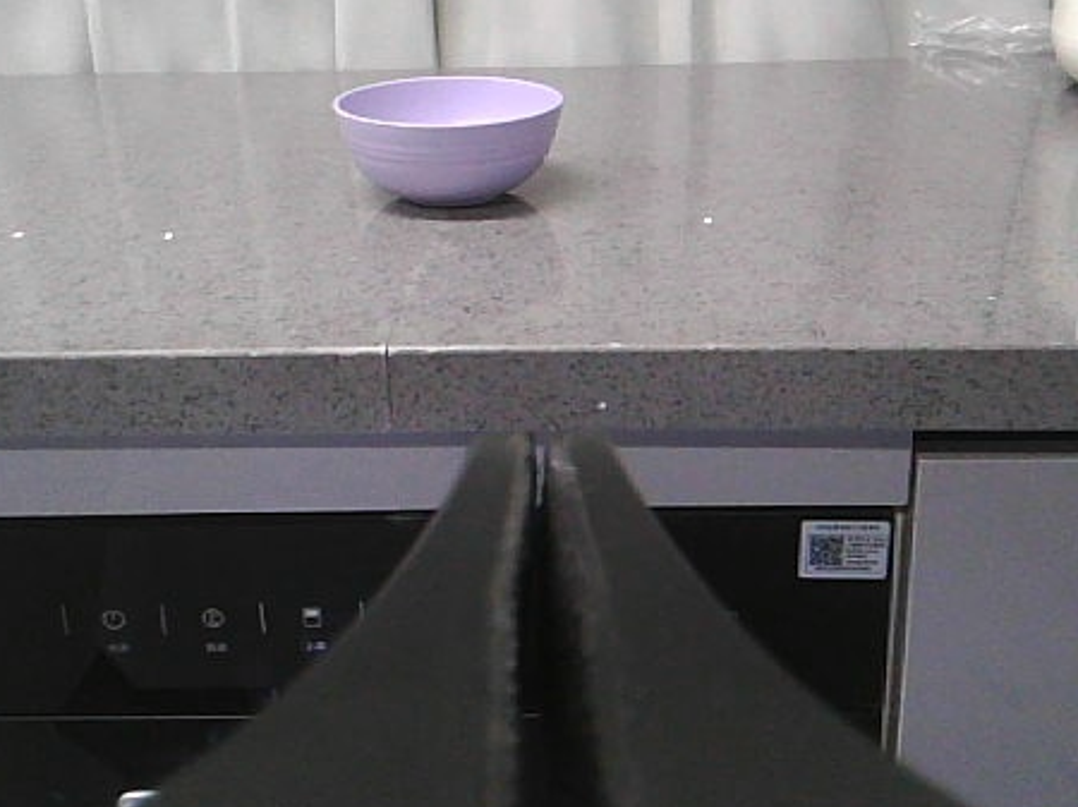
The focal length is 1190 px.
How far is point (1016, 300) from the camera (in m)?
0.531
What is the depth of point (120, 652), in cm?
57.4
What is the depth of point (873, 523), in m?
0.537
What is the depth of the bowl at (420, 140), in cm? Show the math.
Actual size ≈ 11.5 cm
Opposite edges: (346, 140), (552, 140)
Apparent size = 552 - 346 = 206 px
Depth = focal length · actual size / apparent size = 1190 · 11.5 / 206 = 66.4 cm
